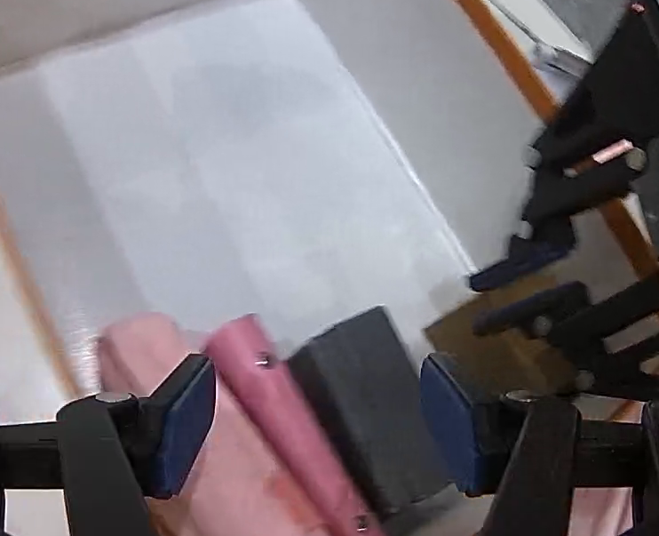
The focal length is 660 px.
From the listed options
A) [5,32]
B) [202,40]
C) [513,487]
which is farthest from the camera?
[202,40]

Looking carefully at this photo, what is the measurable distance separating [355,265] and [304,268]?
0.03 meters

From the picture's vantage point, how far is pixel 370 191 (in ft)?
1.10

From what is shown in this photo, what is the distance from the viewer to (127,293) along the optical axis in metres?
0.28

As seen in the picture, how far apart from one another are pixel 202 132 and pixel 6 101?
0.326ft

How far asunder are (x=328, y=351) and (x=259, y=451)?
0.05 metres

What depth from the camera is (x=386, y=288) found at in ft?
1.05

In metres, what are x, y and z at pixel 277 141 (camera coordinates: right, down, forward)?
(-0.026, -0.063, 0.330)

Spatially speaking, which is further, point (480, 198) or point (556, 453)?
point (480, 198)

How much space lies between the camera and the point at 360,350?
23.5cm

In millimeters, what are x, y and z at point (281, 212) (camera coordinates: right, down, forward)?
(-23, -26, 318)

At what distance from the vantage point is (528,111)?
10.46 inches

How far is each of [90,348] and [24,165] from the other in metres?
0.09

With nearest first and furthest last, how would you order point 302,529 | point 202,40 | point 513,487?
point 513,487
point 302,529
point 202,40

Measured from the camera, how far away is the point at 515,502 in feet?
0.24

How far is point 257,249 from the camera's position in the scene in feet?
1.01

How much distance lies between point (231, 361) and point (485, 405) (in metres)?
0.12

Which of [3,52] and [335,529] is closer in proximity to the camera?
[335,529]

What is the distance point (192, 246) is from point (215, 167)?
4.2 cm

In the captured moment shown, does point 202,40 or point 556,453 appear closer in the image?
point 556,453

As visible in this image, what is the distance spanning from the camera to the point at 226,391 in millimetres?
209

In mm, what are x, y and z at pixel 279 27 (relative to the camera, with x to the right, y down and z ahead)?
(-28, -132, 353)

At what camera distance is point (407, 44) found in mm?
307
